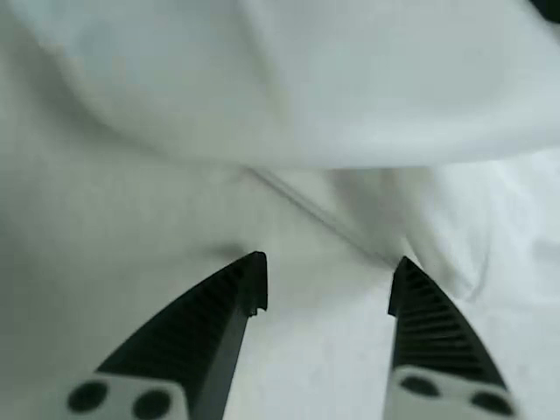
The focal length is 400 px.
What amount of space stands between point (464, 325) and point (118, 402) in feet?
0.287

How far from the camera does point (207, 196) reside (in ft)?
0.455

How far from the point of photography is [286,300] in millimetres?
144

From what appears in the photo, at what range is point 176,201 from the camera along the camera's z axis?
0.138m

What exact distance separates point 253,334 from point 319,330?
0.024 m

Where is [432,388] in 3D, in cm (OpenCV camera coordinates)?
(3.3, 3.9, 8.5)

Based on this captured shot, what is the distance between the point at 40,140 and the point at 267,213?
8.0 centimetres

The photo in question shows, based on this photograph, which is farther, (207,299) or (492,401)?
(207,299)

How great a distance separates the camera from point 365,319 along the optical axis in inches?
5.77

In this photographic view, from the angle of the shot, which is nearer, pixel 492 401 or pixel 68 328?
pixel 492 401

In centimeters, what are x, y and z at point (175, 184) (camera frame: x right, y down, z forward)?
(-3.5, -0.7, 13.8)

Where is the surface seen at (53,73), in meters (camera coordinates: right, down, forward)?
(-0.079, -0.047, 0.143)

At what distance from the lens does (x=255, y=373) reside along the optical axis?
147 millimetres

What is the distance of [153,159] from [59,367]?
83 millimetres

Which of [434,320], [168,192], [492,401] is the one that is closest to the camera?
[492,401]

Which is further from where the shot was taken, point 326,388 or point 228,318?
point 326,388

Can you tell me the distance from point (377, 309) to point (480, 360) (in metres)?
0.052

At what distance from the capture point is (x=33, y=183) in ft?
0.443

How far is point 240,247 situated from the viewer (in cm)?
14.1

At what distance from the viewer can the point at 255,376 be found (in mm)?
147

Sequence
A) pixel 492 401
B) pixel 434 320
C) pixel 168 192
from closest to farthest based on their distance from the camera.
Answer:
pixel 492 401
pixel 434 320
pixel 168 192

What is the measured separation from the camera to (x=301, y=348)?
147mm
